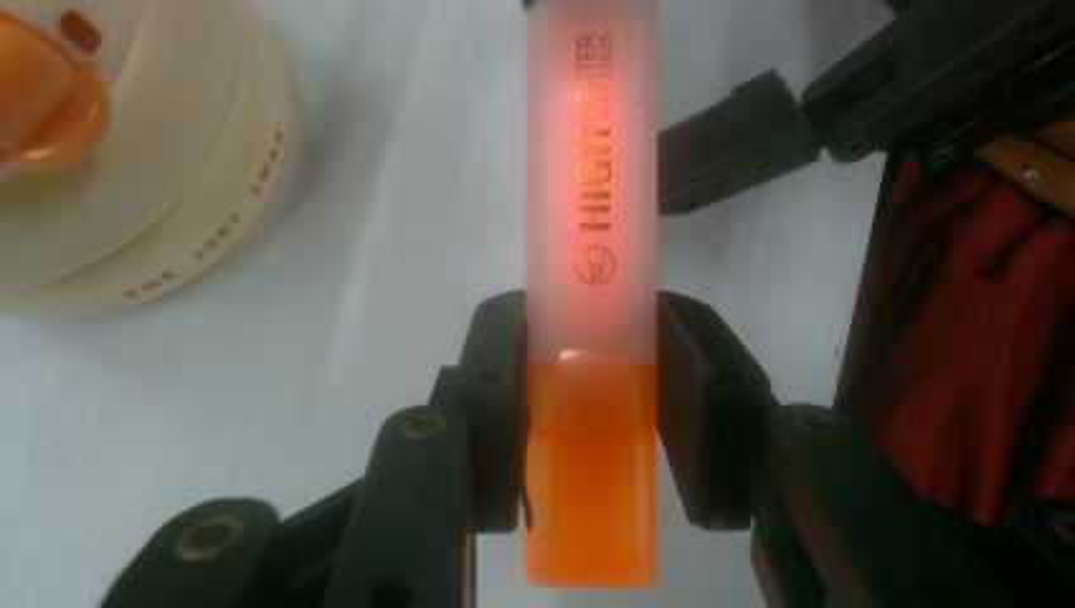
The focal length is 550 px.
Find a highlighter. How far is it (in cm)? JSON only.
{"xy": [592, 69], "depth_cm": 8.4}
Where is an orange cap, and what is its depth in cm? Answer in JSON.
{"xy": [54, 89], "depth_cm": 6.9}
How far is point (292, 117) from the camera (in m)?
0.155
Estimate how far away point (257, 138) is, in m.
0.129
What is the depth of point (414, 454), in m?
0.062
